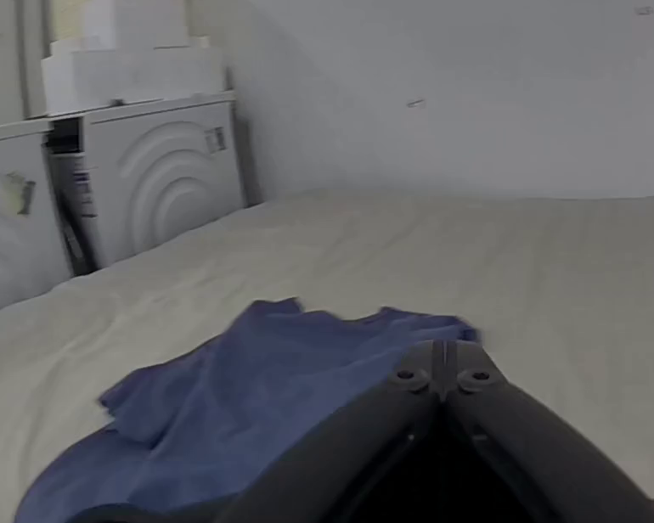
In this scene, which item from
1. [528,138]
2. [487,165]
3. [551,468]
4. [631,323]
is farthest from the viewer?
[487,165]

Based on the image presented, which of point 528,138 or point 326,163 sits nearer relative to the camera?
point 528,138

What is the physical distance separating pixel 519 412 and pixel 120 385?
1.865 feet

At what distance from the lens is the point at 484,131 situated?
1.197 metres

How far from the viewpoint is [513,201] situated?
110.3 centimetres

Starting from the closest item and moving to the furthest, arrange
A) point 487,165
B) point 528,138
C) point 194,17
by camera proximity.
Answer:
point 528,138 → point 487,165 → point 194,17

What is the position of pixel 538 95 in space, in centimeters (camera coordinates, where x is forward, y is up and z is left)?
(108.4, 41.3, -53.4)

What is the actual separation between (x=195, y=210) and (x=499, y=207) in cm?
84.7

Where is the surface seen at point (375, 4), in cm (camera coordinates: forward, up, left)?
(122.3, 72.1, -11.7)

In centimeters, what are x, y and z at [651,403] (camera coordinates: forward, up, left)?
(38.7, -15.7, -29.6)

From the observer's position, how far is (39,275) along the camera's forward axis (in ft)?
3.248

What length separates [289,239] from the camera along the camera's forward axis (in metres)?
1.064

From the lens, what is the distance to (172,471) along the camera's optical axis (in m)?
0.428

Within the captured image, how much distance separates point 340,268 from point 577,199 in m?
0.618

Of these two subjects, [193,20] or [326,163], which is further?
[193,20]

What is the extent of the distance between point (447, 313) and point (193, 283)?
46.4 centimetres

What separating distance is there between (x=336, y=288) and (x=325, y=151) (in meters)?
0.802

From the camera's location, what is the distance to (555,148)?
1.112 m

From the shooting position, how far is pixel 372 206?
49.08 inches

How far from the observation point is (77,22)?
1.245 metres

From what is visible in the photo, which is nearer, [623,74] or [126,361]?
[126,361]

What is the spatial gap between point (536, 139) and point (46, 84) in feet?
4.306

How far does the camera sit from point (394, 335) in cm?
58.0
